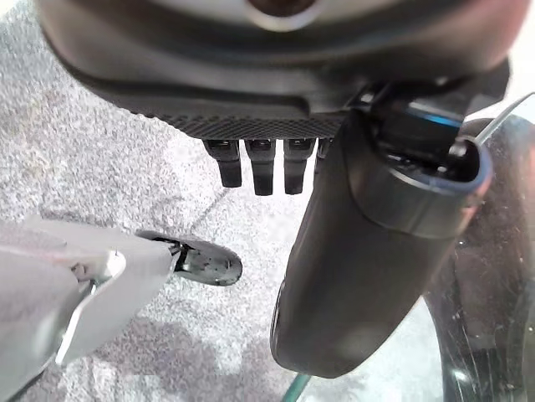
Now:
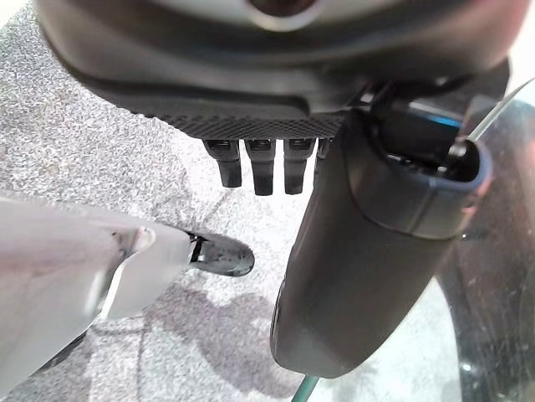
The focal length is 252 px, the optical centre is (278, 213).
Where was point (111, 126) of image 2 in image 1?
[99, 128]
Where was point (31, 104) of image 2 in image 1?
[17, 104]
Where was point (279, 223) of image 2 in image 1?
[269, 231]
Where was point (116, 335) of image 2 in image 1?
hidden
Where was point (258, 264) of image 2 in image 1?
[246, 273]
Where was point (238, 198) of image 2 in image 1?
[228, 204]
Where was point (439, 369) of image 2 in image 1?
[428, 386]
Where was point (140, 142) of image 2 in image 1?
[128, 146]
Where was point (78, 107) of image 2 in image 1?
[66, 108]
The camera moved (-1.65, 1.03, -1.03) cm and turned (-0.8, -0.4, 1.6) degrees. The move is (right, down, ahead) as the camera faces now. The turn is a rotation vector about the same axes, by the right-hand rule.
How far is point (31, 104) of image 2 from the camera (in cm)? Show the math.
Same point in image 1: (17, 104)
Lens distortion: too large to triangulate
Depth by eye ~ 42.4 cm
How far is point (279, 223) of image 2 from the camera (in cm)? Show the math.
Same point in image 1: (269, 231)
Lens distortion: small
With the camera's turn undone = (269, 231) rotated by (0.8, 0.4, -1.6) degrees = (271, 228)
Shift in x = 271 - 279 = -8 px, too small to triangulate
Depth by eye ~ 52.5 cm
